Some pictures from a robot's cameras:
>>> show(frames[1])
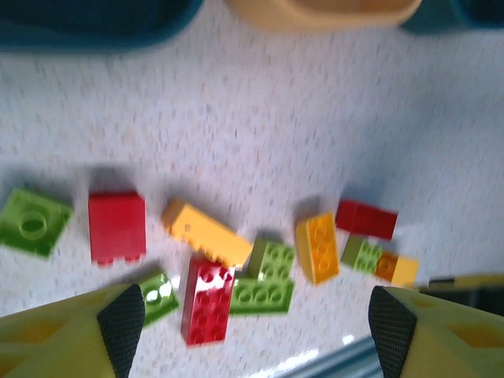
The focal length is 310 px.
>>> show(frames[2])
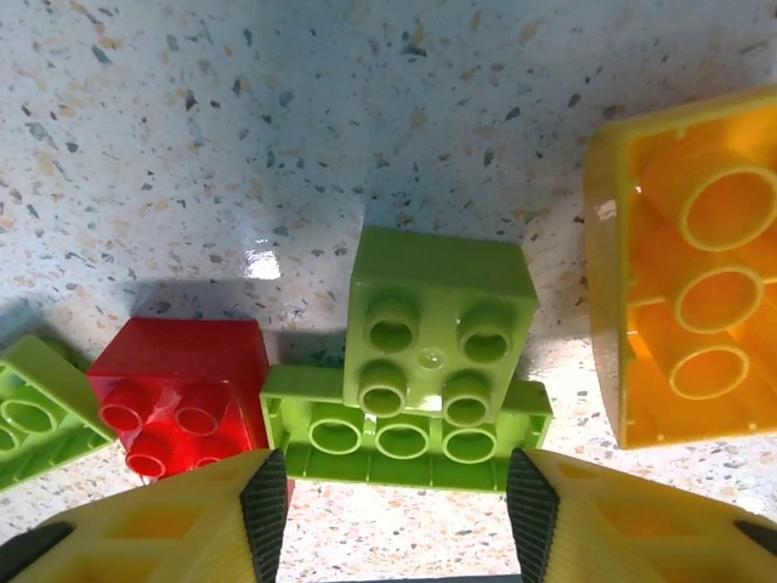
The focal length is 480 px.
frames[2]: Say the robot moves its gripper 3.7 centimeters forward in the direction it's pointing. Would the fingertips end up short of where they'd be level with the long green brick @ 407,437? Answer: No
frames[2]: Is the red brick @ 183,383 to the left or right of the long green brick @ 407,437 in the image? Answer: Left
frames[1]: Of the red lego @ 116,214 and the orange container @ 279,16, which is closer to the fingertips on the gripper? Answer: The red lego
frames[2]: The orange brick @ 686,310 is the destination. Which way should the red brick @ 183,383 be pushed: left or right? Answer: Right
